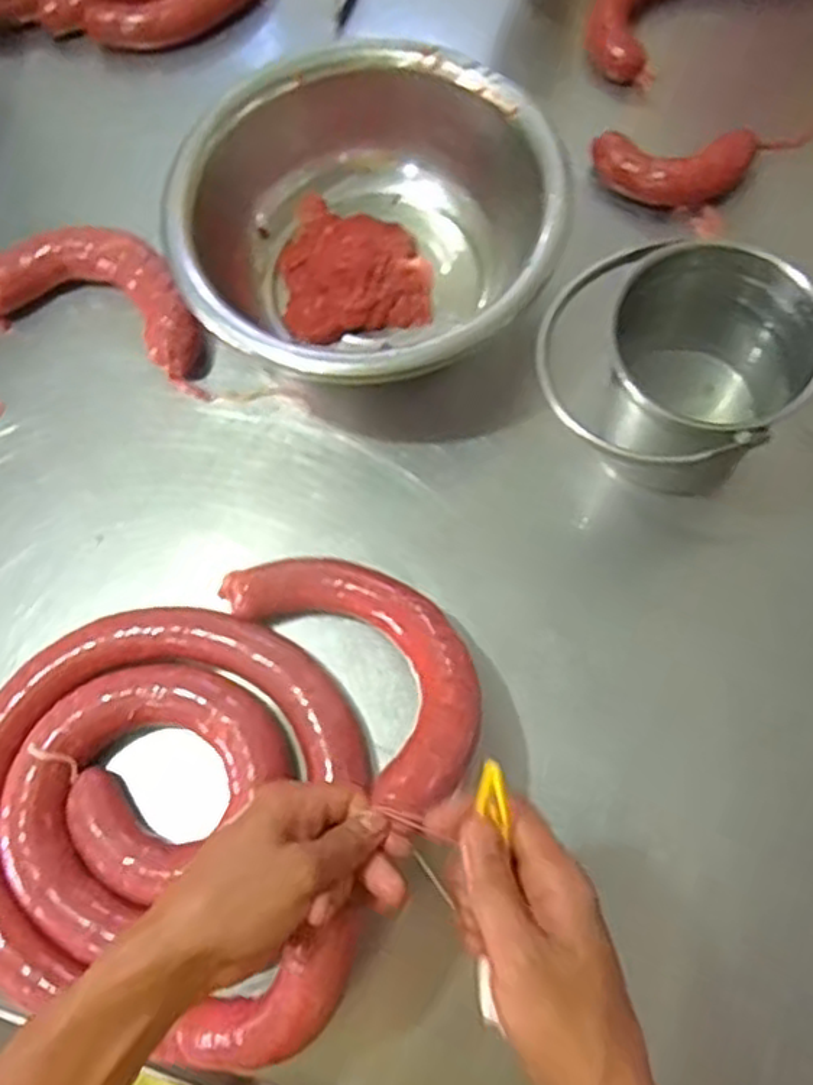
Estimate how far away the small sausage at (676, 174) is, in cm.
71.5
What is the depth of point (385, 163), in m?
0.60
